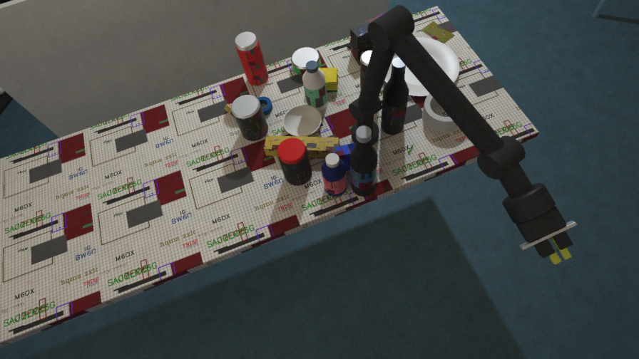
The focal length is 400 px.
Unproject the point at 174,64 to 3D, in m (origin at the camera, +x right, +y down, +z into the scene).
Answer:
(-0.540, -0.429, 1.508)

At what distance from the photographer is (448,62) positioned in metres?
1.140

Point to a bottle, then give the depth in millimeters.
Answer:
[363,163], 851 millimeters

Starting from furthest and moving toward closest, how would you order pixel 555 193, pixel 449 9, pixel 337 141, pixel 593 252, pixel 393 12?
pixel 449 9 → pixel 555 193 → pixel 593 252 → pixel 337 141 → pixel 393 12

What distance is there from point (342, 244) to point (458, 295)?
454 mm

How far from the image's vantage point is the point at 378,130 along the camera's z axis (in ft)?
3.373

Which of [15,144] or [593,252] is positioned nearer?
[593,252]

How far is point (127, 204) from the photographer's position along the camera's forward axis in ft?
3.389

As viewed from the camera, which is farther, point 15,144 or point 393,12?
point 15,144

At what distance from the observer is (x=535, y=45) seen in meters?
1.939

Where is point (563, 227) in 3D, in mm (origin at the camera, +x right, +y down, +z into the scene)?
(409, 81, 680)

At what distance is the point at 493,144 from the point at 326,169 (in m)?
0.353

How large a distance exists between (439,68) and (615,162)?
1365 mm

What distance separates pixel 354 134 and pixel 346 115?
9.4 centimetres

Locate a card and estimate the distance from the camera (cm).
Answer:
(437,32), 121.1 cm

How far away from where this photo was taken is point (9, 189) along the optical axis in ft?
3.576

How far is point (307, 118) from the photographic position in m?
1.102

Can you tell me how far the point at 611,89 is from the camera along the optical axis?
70.21 inches

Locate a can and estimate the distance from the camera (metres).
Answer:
(303, 58), 1.165 metres

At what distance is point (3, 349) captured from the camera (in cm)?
149.8
